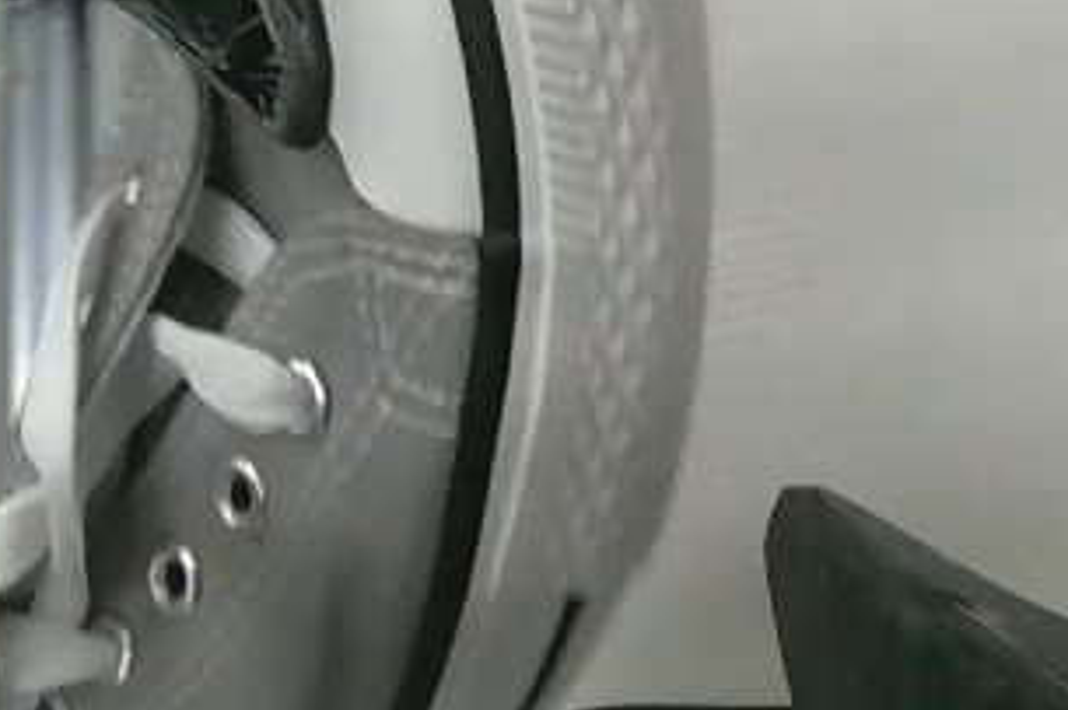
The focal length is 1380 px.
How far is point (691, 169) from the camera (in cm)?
14.1
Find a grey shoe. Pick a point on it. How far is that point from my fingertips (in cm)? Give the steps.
Where the fingertips would meet: pixel (364, 519), depth ≈ 14.9 cm
Grey shoe: pixel (323, 494), depth ≈ 15.5 cm
Forward = object depth − fingertip depth = 15.5 − 14.9 = 0.6 cm
Right of the fingertips ≈ -0.5 cm
Down from the fingertips ≈ -0.2 cm
Total distance = √(forward² + right² + down²) = √(0.6² + (-0.5)² + (-0.2)²) = 0.8 cm
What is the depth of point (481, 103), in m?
0.135
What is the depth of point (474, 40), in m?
0.133
